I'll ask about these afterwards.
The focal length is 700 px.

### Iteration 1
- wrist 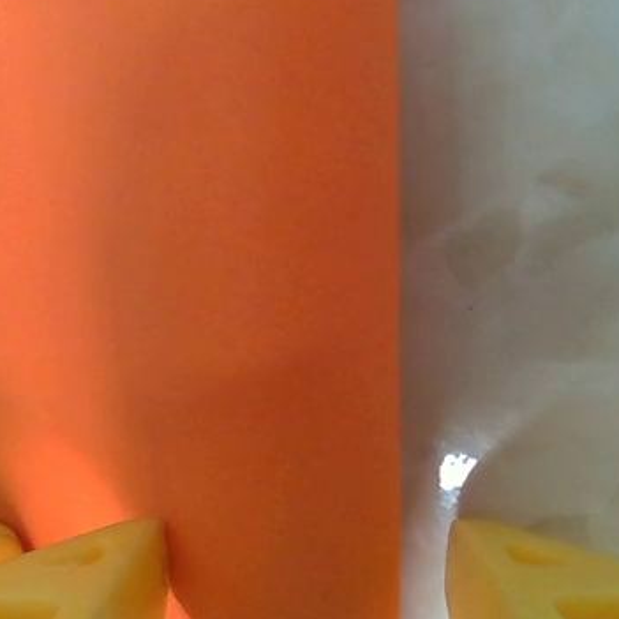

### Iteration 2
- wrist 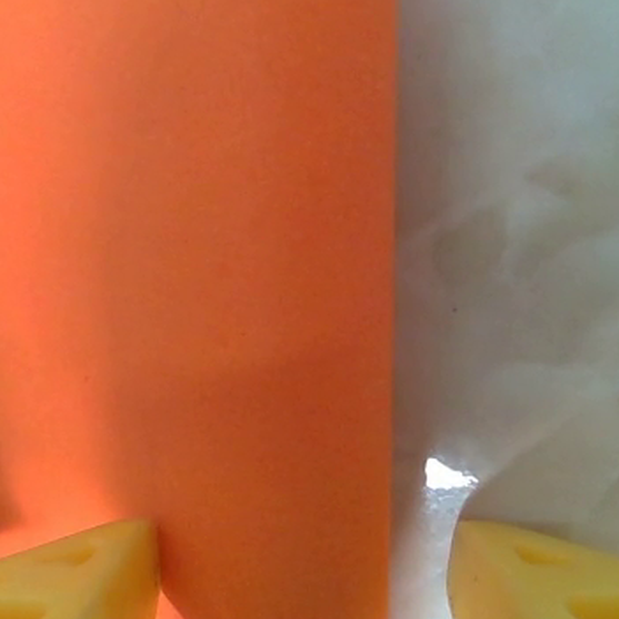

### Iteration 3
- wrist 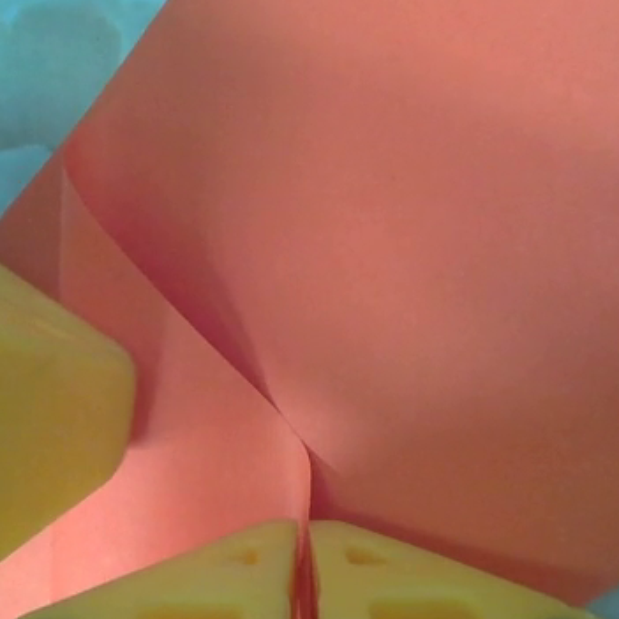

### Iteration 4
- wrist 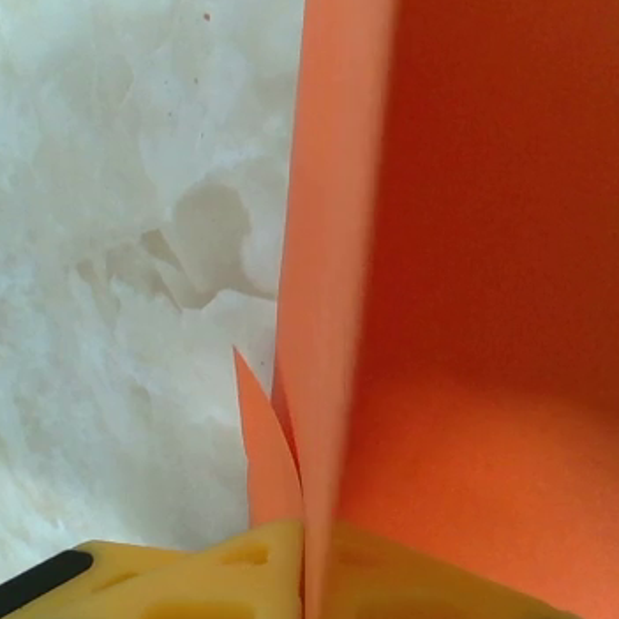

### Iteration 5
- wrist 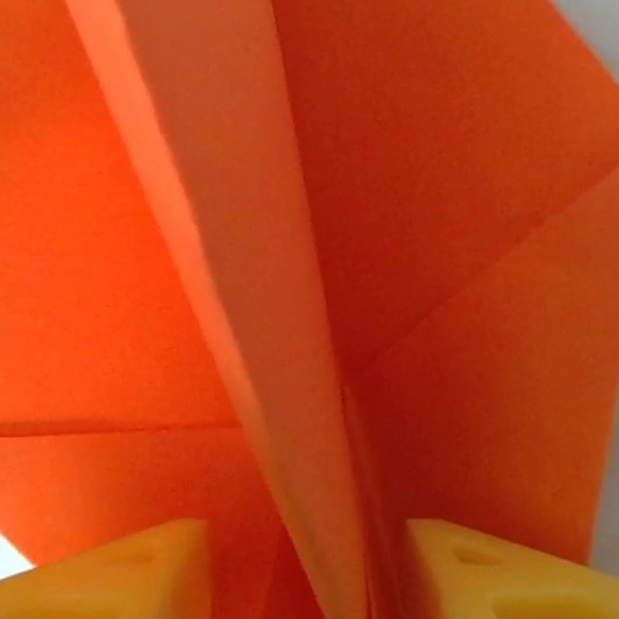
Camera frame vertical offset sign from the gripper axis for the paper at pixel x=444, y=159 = up
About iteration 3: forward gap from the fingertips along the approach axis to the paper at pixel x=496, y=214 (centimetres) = 0.8
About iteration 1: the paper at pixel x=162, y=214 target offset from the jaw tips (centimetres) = 1.9 to the left, 4.2 up, 1.7 forward
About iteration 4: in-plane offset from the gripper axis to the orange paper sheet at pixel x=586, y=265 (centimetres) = 3.6 to the right, 3.6 up
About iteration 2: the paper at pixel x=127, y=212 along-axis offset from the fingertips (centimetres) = 1.6
